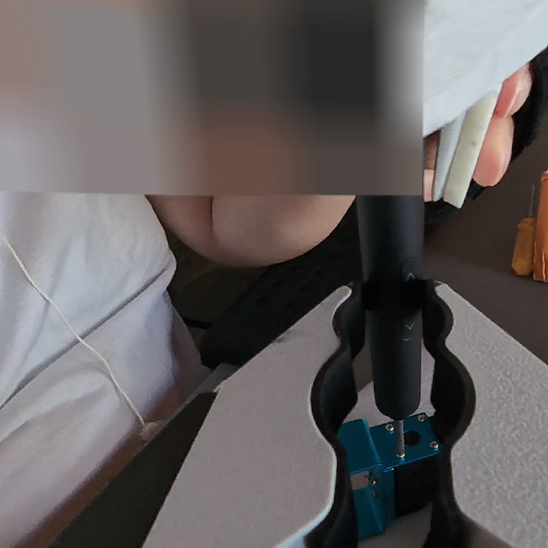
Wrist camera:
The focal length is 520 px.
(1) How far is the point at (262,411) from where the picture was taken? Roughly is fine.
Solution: 9cm.
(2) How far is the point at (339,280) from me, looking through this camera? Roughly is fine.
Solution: 37cm.
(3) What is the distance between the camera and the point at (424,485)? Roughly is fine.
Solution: 21cm.
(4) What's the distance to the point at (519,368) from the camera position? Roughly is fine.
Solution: 9cm.
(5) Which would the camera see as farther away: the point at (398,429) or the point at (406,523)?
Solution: The point at (406,523).
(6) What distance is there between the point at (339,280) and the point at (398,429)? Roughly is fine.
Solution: 19cm.
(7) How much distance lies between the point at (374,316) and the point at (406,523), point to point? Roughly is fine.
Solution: 14cm.
